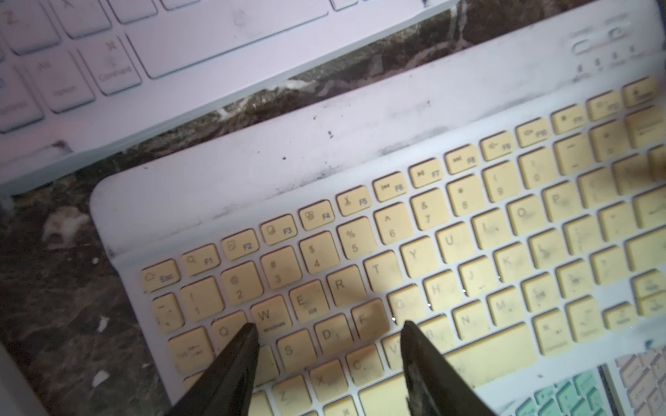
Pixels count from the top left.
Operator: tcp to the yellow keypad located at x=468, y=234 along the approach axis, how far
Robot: roughly 2.1 centimeters
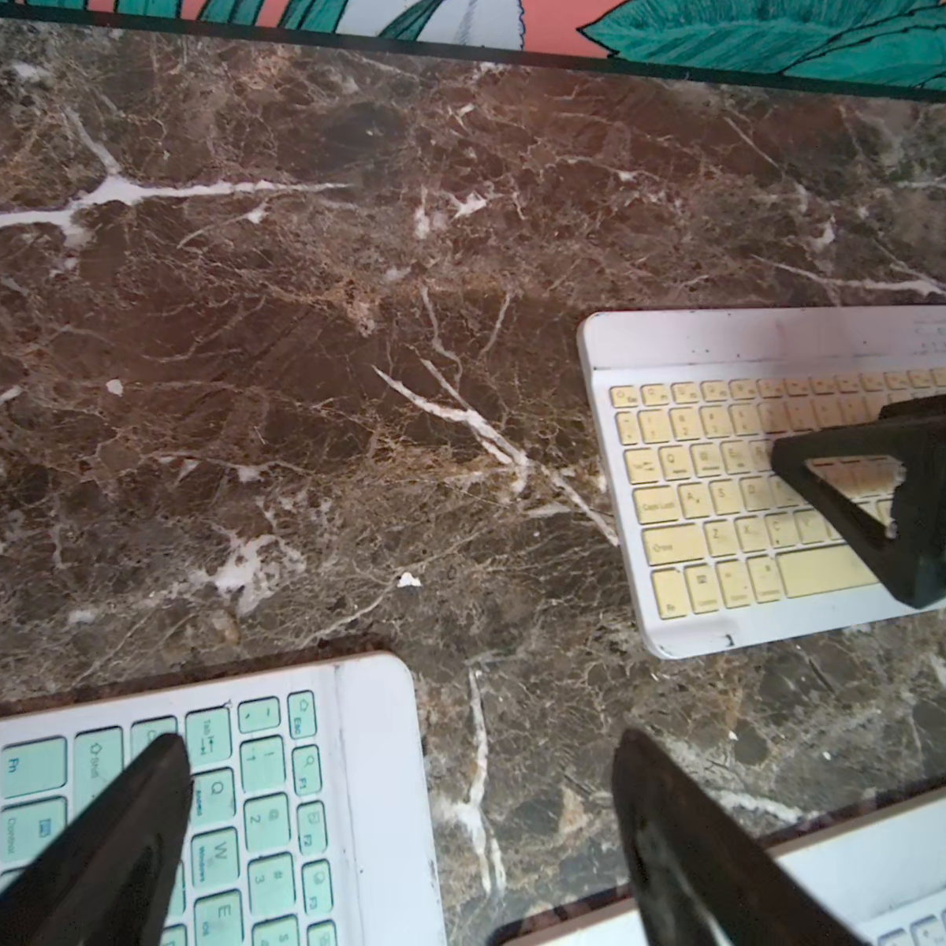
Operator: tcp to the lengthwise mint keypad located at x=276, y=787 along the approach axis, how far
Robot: roughly 5.1 centimeters
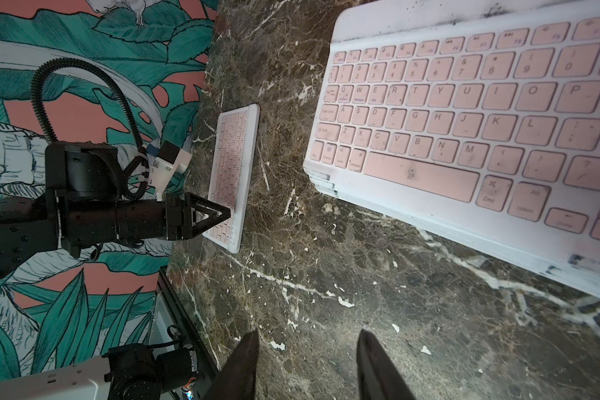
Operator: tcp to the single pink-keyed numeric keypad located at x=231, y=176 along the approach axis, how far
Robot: roughly 36.4 centimeters
